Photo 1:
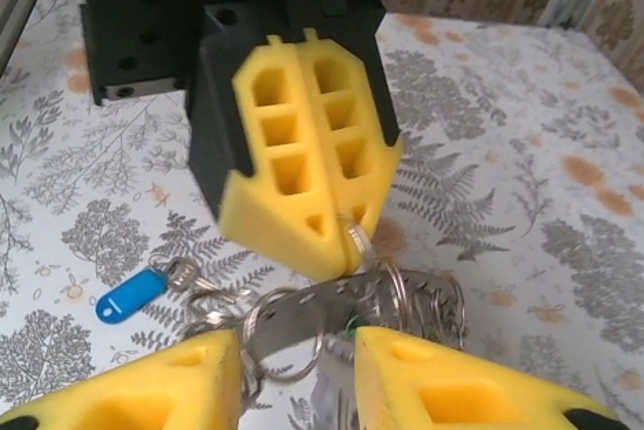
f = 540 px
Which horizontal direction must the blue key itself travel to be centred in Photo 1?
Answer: Right
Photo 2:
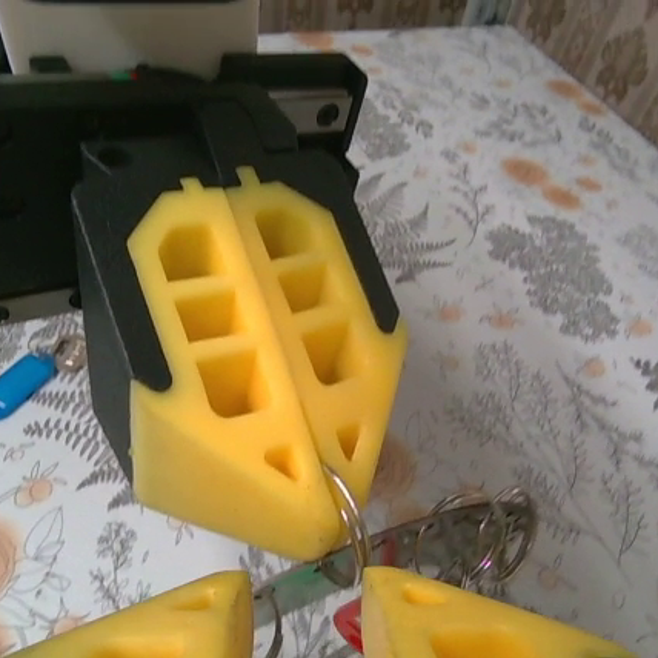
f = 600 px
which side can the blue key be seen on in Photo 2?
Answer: Left
